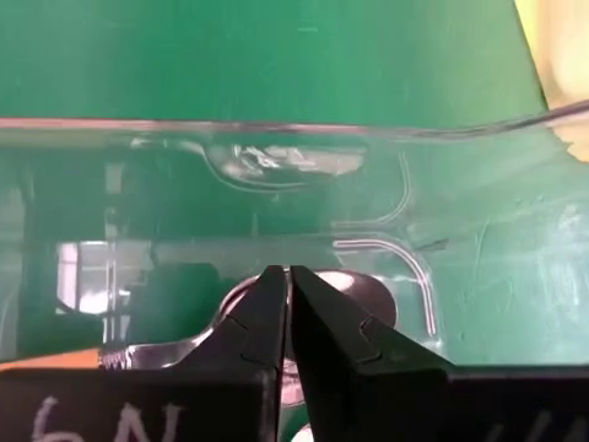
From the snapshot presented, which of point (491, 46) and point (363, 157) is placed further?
point (491, 46)

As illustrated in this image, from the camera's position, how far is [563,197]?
0.201 m

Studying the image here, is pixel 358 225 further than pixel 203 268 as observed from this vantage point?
Yes

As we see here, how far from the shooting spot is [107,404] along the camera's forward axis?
0.032 meters

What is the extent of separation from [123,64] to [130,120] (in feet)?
0.078

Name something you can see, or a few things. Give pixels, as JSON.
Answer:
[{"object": "shiny spoon bowl", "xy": [367, 294]}]

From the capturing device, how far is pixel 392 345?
0.220 ft

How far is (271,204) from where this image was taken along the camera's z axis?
156 millimetres

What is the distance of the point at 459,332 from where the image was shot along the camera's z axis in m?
0.170

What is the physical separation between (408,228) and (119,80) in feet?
0.427

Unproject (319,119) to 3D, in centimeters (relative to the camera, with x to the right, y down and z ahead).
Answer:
(1.0, -4.3, 16.9)

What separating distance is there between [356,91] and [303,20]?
0.039 metres

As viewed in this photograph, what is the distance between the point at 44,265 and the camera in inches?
5.03

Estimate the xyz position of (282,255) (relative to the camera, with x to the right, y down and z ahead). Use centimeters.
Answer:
(-0.5, 1.3, 15.4)

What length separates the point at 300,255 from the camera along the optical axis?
15.6 centimetres

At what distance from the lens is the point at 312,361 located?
84 millimetres

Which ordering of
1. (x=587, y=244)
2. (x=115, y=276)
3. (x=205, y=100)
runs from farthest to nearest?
1. (x=587, y=244)
2. (x=205, y=100)
3. (x=115, y=276)

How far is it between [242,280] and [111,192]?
0.058 meters
